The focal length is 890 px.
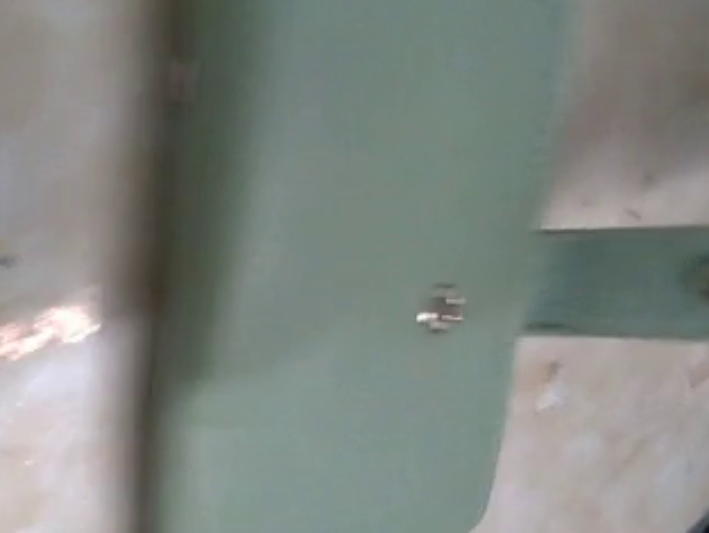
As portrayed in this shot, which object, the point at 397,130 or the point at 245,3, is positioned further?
the point at 397,130

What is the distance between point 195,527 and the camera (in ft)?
0.400

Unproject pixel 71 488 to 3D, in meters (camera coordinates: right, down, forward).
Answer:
(-0.039, 0.031, 0.119)

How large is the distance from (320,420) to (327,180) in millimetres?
37

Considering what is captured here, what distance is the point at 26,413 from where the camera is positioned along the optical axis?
11.0cm

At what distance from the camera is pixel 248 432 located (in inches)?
4.84

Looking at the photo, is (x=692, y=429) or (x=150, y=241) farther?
(x=692, y=429)

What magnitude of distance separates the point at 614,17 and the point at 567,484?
11.9cm

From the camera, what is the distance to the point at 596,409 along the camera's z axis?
9.58 inches

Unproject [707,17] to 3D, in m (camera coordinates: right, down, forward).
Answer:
(0.084, -0.060, 0.231)

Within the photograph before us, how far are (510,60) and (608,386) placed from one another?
129 mm

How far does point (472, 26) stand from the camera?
134 millimetres

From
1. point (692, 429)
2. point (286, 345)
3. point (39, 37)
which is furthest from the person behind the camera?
point (692, 429)

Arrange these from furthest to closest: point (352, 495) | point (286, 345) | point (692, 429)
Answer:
1. point (692, 429)
2. point (352, 495)
3. point (286, 345)

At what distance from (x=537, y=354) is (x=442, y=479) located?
5.7 cm

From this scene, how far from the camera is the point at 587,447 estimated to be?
24.6cm

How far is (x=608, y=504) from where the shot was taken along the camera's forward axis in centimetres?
26.8

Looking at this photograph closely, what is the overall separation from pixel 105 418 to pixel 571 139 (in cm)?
12.0

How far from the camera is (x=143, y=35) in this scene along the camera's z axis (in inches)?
4.37

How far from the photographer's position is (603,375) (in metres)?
0.241

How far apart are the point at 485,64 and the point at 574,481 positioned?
14.5cm

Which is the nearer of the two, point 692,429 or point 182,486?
point 182,486

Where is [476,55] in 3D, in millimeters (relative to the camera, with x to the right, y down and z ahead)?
(17, -30, 135)
